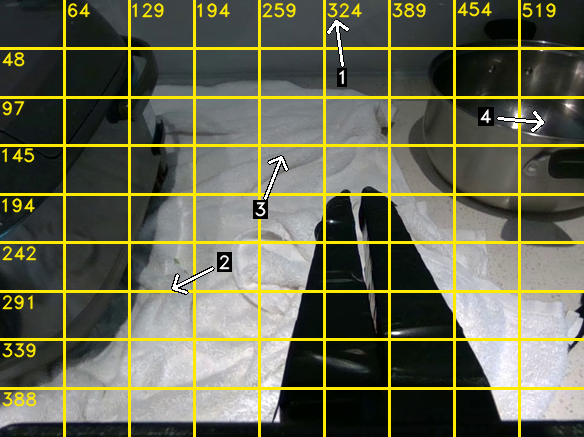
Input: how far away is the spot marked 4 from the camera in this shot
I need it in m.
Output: 0.491 m
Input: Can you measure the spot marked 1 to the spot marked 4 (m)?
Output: 0.331 m
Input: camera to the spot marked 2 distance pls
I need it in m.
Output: 0.364 m
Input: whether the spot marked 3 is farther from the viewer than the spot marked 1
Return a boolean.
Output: False
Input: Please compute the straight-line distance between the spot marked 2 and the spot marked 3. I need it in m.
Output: 0.215 m
